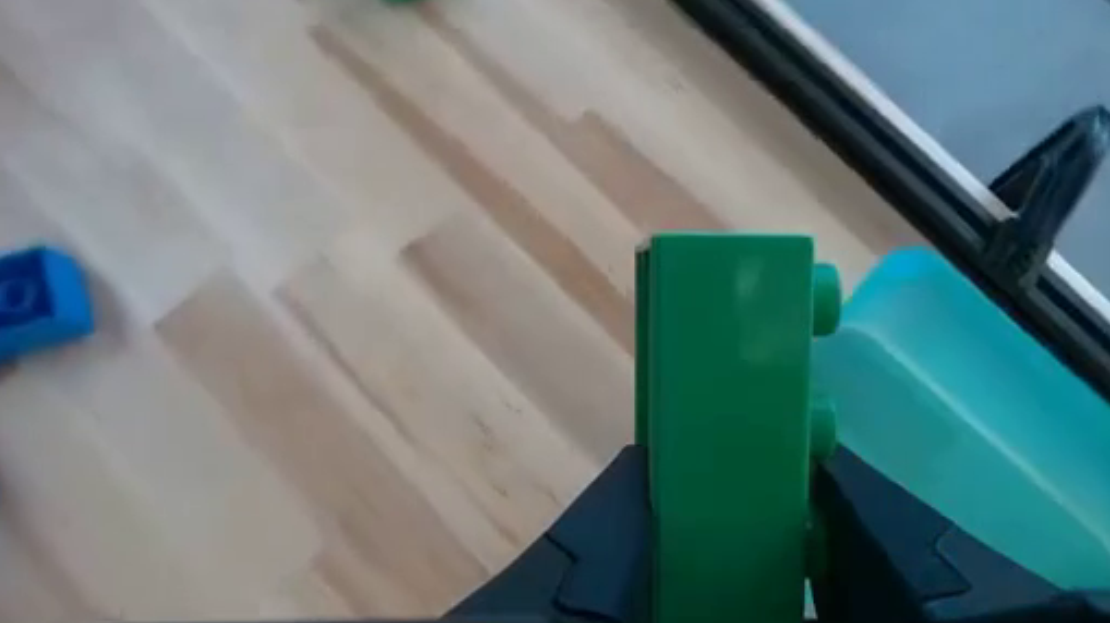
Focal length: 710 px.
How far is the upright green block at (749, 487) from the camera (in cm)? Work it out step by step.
Physical size ≈ 1.9 cm
Opposite edges: (648, 487), (807, 487)
Size in the image = 807 - 648 = 159 px
Depth = focal length * physical size / size in the image = 710 * 1.9 / 159 = 8.5 cm
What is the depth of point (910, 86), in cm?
139.1
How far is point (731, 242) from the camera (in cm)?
8.4
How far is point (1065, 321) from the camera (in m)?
0.318
